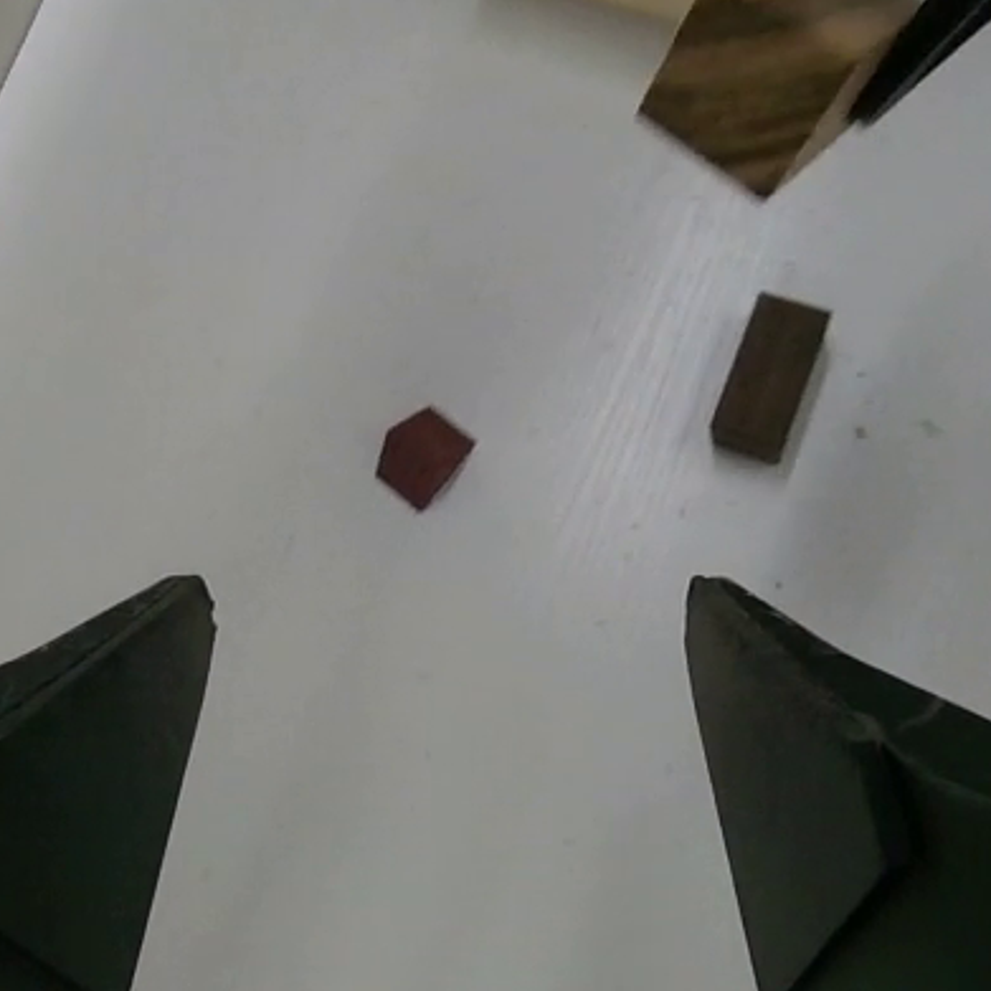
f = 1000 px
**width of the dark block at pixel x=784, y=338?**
0.029 m.

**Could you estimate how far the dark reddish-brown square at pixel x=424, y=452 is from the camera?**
0.433 m.

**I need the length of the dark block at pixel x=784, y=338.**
0.063 m.

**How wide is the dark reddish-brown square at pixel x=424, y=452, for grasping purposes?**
0.033 m.

